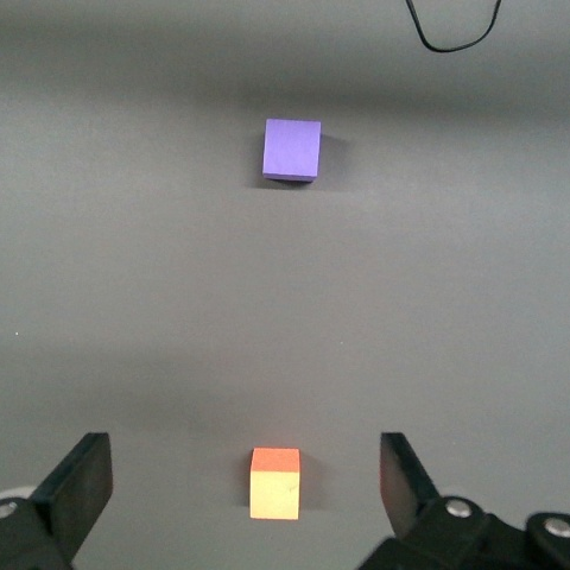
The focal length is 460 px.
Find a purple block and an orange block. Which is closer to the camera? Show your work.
Purple block: pixel (291, 141), depth ≈ 51.0 cm
Orange block: pixel (276, 468), depth ≈ 56.5 cm
Comparison: 51.0 < 56.5
Closer to the camera: purple block
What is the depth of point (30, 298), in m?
0.607
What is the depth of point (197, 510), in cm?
63.3
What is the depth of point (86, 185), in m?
0.586
